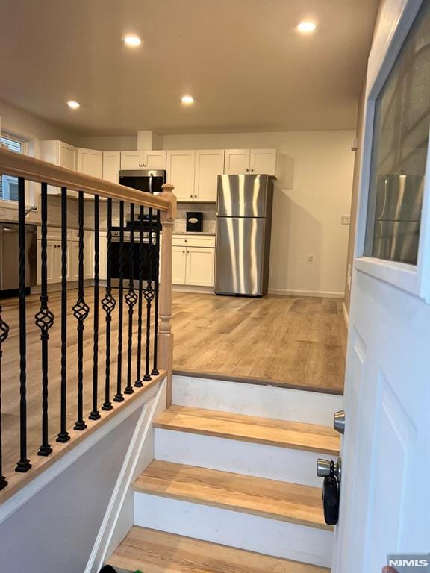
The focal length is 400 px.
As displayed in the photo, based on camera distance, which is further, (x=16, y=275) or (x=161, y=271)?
(x=16, y=275)

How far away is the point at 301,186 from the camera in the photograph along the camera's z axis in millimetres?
5559

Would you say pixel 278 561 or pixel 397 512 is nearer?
pixel 397 512

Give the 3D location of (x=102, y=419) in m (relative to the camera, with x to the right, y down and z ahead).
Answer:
(-0.42, 0.50, 1.51)

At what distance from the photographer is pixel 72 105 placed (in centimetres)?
485

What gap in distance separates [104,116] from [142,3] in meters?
2.73

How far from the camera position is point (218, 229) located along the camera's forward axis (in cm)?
530

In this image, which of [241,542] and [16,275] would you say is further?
[16,275]

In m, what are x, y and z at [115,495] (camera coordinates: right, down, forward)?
(-0.41, 0.86, 1.65)

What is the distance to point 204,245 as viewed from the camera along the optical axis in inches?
217

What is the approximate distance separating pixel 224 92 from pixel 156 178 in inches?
69.9

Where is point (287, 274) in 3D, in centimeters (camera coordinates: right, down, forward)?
(103, -18, 577)

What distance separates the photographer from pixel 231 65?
11.6ft

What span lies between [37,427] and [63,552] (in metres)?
0.42

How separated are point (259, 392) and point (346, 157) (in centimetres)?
432

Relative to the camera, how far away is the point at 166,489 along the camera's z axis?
5.77 feet

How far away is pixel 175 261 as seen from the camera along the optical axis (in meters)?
5.67

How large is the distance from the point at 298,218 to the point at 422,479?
547 centimetres

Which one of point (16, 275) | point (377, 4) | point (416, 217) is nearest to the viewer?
point (416, 217)

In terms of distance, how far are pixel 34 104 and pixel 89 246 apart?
206cm

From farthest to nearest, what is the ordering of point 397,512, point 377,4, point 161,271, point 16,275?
point 16,275, point 377,4, point 161,271, point 397,512

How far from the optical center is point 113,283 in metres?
6.03

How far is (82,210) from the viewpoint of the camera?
1403 millimetres
